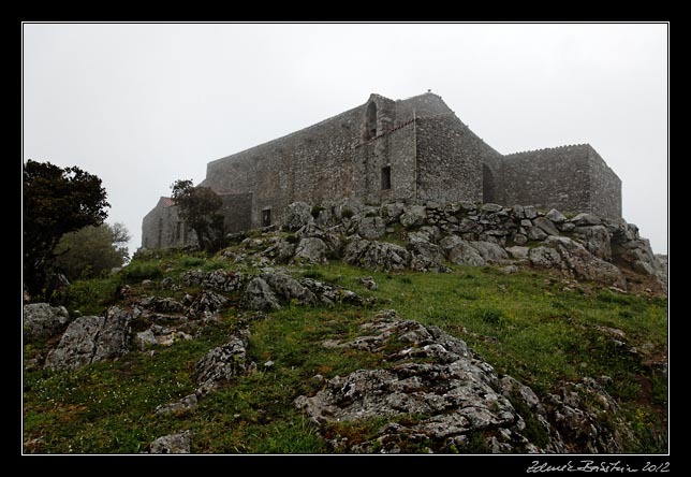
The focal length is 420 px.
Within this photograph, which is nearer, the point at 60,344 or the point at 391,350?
the point at 391,350

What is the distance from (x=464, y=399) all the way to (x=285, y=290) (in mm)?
8178

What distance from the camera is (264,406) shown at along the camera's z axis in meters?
7.56

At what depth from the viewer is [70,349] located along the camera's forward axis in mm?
10617

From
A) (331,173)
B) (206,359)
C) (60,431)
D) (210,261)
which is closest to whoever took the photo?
(60,431)

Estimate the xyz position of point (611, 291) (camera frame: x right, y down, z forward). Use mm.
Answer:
(10944, 2189, 17484)

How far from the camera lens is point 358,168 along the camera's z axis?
1130 inches

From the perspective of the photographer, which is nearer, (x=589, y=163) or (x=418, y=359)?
(x=418, y=359)

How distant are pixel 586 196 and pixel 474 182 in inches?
278

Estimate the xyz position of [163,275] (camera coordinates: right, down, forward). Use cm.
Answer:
(-673, 137, 1569)

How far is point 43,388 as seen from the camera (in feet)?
29.9

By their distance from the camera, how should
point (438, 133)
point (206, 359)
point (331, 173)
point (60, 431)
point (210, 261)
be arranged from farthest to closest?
point (331, 173) → point (438, 133) → point (210, 261) → point (206, 359) → point (60, 431)

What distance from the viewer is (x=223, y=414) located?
736 cm

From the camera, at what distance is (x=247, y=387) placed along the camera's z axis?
27.2ft

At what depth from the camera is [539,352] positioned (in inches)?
409

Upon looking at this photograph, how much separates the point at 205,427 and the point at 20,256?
4.35 metres

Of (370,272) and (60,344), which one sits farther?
(370,272)

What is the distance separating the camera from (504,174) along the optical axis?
30.5m

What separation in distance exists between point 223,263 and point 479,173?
17.3 metres

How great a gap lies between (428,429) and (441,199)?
20.3 metres

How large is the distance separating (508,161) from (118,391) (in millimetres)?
28672

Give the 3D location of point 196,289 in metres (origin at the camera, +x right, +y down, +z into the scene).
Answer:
(-5.07, 1.74, 14.47)

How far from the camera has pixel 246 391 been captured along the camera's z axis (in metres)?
8.13
